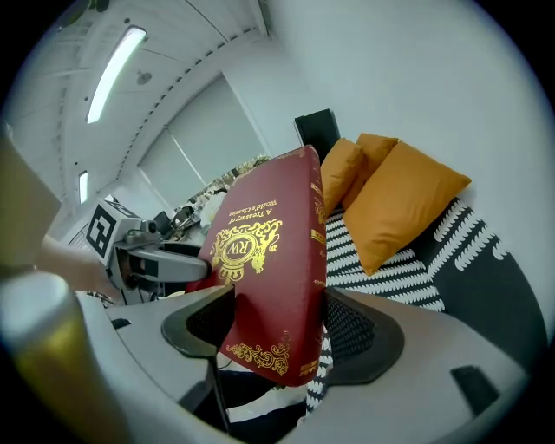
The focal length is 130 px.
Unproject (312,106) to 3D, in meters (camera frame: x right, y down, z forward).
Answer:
(0.514, -1.770, 1.519)

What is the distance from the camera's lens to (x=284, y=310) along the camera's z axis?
0.074 m

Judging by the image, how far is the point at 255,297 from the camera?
0.285ft

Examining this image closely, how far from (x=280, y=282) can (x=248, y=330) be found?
4.3 cm

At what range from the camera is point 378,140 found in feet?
1.652

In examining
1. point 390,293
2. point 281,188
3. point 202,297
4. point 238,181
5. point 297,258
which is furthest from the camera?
point 390,293

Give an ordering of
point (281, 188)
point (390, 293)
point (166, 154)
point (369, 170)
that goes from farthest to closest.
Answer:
point (166, 154), point (369, 170), point (390, 293), point (281, 188)

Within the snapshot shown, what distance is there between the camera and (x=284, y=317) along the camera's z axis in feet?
0.237

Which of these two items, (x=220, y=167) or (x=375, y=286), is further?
(x=220, y=167)

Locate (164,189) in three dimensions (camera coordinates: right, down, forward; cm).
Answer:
(-317.8, -102.1, 295.4)

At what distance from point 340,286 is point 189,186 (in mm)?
3704

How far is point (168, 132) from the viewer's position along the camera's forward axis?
6.765 feet

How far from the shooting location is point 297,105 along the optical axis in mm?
1585

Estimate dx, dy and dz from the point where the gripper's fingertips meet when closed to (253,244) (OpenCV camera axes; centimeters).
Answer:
(-1.3, -3.7, 0.2)

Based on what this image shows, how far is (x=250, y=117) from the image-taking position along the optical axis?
1.818 m

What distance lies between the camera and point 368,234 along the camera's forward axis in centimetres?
46.1

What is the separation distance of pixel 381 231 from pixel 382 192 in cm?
15.9

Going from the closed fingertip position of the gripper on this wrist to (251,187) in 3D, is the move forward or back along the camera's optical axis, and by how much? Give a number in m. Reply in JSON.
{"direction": "forward", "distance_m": 0.038}

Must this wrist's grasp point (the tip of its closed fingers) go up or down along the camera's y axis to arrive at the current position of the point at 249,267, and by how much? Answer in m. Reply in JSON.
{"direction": "up", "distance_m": 0.020}

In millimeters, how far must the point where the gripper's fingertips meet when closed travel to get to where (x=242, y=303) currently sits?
26

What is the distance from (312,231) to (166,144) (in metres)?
3.882

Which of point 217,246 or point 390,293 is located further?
point 390,293

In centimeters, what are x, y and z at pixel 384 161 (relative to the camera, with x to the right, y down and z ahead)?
(47.7, -28.7, 46.0)

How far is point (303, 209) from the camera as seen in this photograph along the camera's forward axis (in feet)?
0.345

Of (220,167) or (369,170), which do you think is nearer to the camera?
(369,170)

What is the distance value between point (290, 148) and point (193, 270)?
2.410 meters

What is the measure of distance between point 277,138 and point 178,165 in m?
2.451
